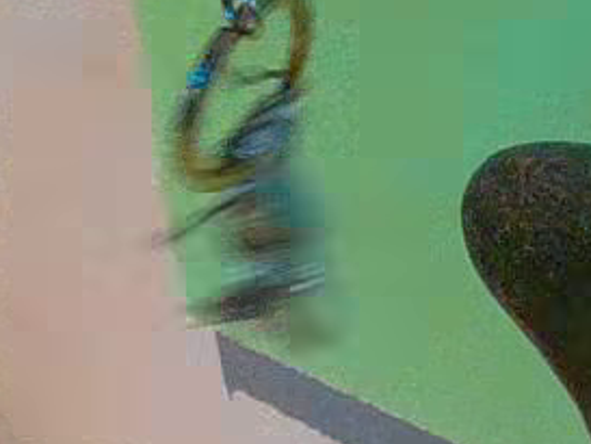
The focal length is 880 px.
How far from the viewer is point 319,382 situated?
0.39 metres

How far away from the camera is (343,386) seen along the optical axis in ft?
1.22

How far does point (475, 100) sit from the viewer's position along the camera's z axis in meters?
0.25

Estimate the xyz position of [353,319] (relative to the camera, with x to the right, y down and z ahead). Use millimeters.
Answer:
(20, 35, 335)

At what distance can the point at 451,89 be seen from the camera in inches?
9.74

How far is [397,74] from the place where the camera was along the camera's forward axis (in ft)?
0.83

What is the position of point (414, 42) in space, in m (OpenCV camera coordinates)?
(0.032, -0.049, 0.244)

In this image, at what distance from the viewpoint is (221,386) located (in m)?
0.44

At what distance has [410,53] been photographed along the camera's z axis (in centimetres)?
24.7

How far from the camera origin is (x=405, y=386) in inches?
13.56

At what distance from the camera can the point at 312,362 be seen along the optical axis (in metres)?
0.37

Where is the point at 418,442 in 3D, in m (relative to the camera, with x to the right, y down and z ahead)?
(0.048, 0.088, 0.378)
